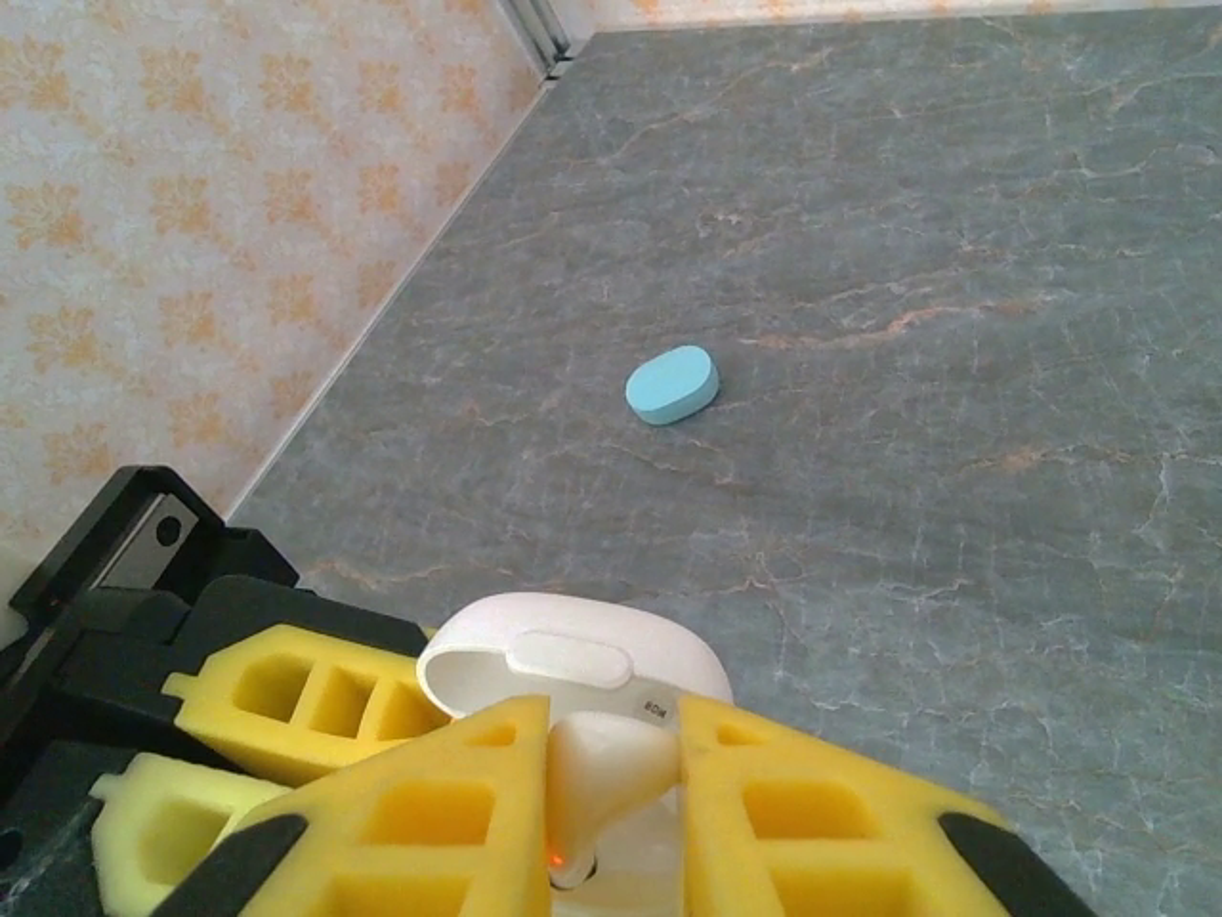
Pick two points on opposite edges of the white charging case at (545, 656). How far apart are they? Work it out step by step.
Real size ≈ 4.2 cm
Edges: (425, 652), (720, 664)
Apparent size = √((720 − 425)² + (664 − 652)²) = 295 px
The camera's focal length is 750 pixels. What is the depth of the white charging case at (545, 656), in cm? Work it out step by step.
Distance from the camera = focal length × real size / apparent size = 750 × 4.2 / 295 = 10.7 cm
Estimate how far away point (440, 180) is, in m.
0.798
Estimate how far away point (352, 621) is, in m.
0.125
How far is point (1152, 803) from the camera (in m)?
0.295
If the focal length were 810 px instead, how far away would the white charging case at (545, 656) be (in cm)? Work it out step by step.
Distance from the camera = focal length × real size / apparent size = 810 × 4.2 / 295 = 11.5 cm
